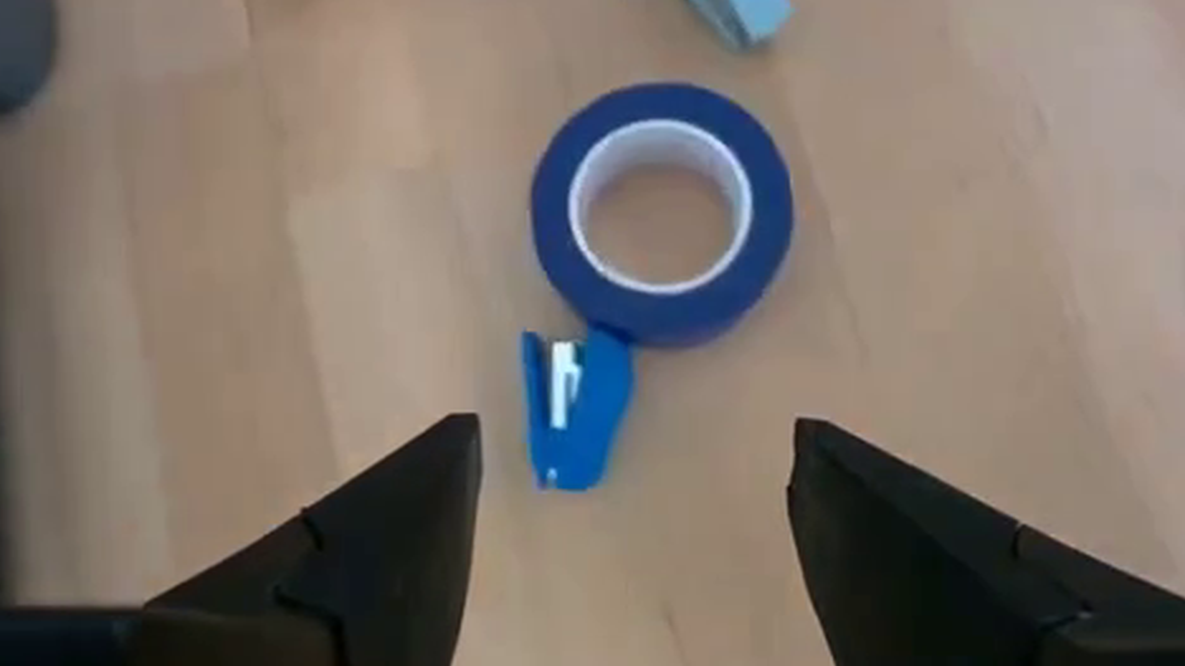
Q: the depth at the blue tape roll? Measure in cm. A rough figure will do. Just the number.
A: 20
Q: Would the blue tape roll go between two walls 11 centimetres apart?
A: yes
Q: From end to end, how long is the blue stapler remover located at <578, 373>? Measure in cm. A rough figure will do. Just the number.
A: 4
Q: Could you work out the distance between the blue stapler remover located at <578, 373> and the blue tape roll located at <652, 120>? Measure in cm. A rough figure will do. Just the number.
A: 6
Q: Does the width of the blue stapler remover located at <578, 373> exceed 0.9 centimetres?
A: yes
